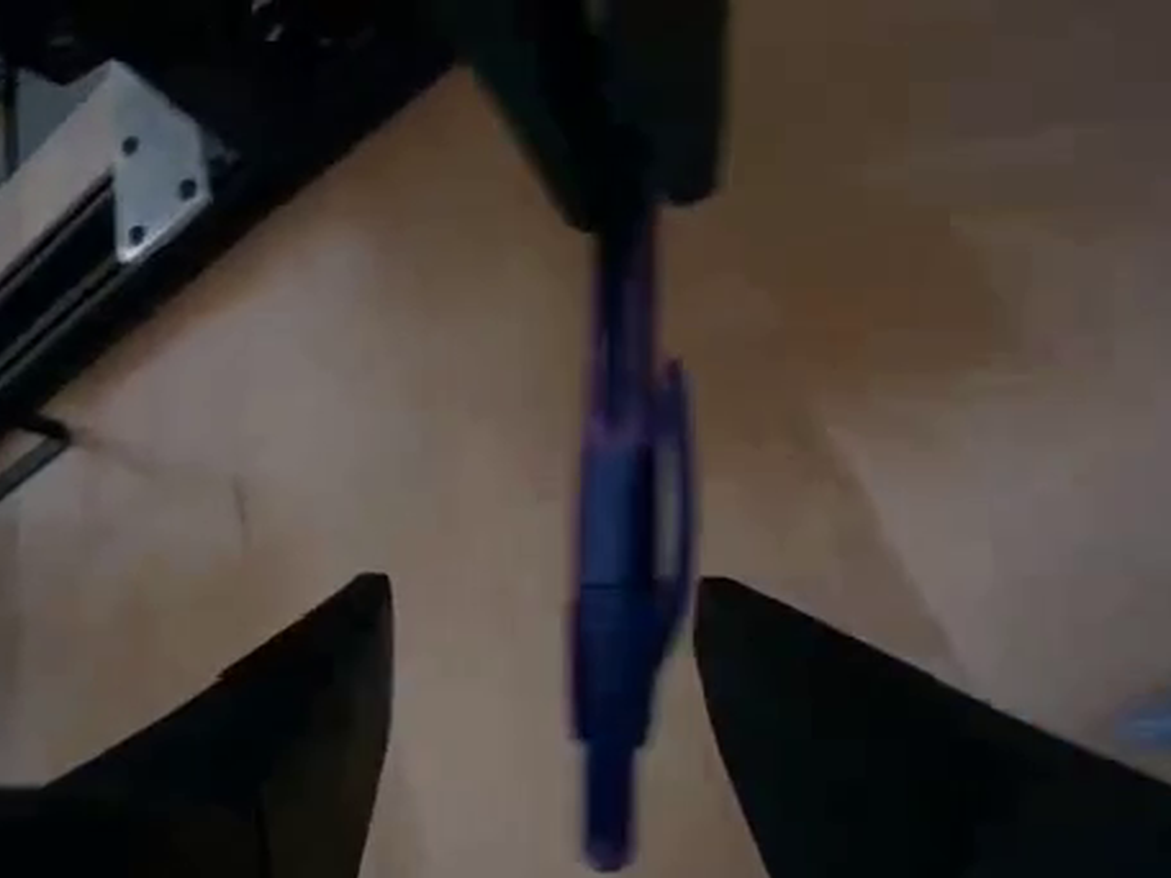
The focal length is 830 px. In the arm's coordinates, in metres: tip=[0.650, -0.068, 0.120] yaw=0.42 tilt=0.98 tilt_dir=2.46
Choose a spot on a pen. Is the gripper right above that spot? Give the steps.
Pen: at (625, 550)
Going straight down, the gripper lands at: (557, 623)
Error right in the picture ≈ 0.011 m
Error up in the picture ≈ 0.008 m
Picture right, in the arm's axes = (cos(yaw), sin(yaw)) = (cos(0.42), sin(0.42)) = (0.913, 0.408)
Picture up, in the arm's axes = (-sin(yaw), cos(yaw)) = (-0.408, 0.913)
Move = error right × picture right + error up × picture up = 0.011 × (0.913, 0.408) + 0.008 × (-0.408, 0.913) = (0.007, 0.012) m
New position = tip + move = (0.650, -0.068) + (0.007, 0.012) = (0.657, -0.056) m
Distance to move = √(0.007² + 0.012²) = 0.014 m
Lined up (within 0.02 m)? 0.014 < 0.02, so yes
